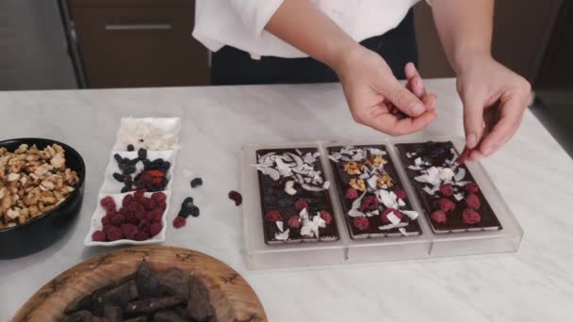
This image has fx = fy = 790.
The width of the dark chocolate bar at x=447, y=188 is 6.0 cm.
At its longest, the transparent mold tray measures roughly 27.2 cm.
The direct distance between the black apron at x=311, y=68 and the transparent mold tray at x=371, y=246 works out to 33.7 cm.
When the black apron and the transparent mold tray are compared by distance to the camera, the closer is the transparent mold tray.
